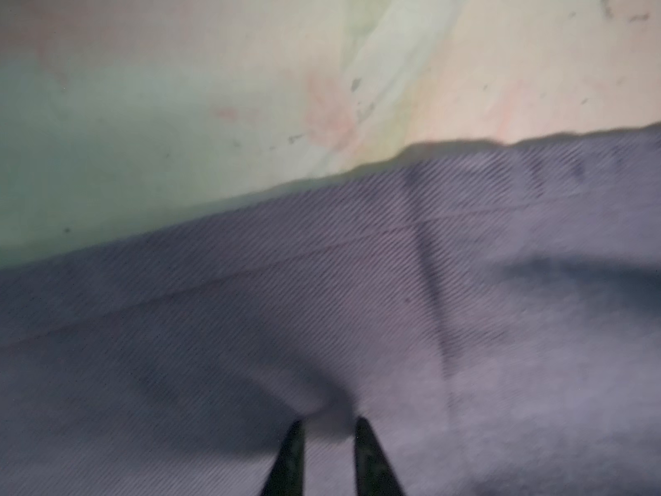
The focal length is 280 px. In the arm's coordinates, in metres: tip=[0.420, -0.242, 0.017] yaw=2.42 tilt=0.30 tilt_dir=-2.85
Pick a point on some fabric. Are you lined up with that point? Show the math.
Fabric: at (370, 279)
Spot straight below the gripper: (324, 422)
Gap right in the image ≈ 0.015 m
Gap up in the image ≈ 0.048 m
Image right, in the arm's axes = (cos(yaw), sin(yaw)) = (cos(2.42), sin(2.42)) = (-0.751, 0.661)
Image up, in the arm's axes = (-sin(yaw), cos(yaw)) = (-0.661, -0.751)
Move = gap right * image right + gap up * image up = 0.015 * (-0.751, 0.661) + 0.048 * (-0.661, -0.751) = (-0.043, -0.026) m
Target = tip + move = (0.420, -0.242) + (-0.043, -0.026) = (0.377, -0.268) m
Length of the move = sqrt((-0.043)^2 + (-0.026)^2) = 0.050 m
Lined up (within 0.02 m)? 0.050 >= 0.02, so no
